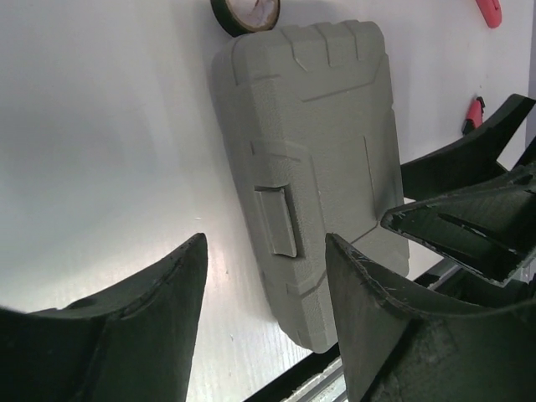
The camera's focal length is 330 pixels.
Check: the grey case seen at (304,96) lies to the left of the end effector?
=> No
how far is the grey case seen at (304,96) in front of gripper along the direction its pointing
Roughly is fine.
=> 7 cm forward.
